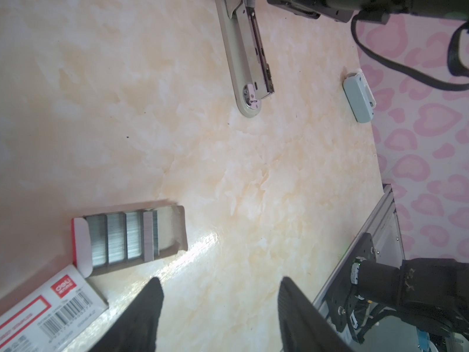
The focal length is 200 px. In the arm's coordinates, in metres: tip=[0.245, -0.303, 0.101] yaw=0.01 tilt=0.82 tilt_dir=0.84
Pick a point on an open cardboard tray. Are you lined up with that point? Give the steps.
Open cardboard tray: pixel (170, 225)
Spot straight below the gripper: (156, 251)
Error right in the picture ~ 0.014 m
Error up in the picture ~ 0.018 m
Picture right, in the arm's axes = (cos(yaw), sin(yaw)) = (cos(0.01), sin(0.01)) = (1.000, 0.010)
Picture up, in the arm's axes = (-sin(yaw), cos(yaw)) = (-0.010, 1.000)
Move = error right * picture right + error up * picture up = 0.014 * (1.000, 0.010) + 0.018 * (-0.010, 1.000) = (0.014, 0.018) m
Target = tip + move = (0.245, -0.303) + (0.014, 0.018) = (0.259, -0.285) m
Length of the move = sqrt(0.014**2 + 0.018**2) = 0.023 m
Lined up (within 0.02 m)? 0.023 >= 0.02, so no
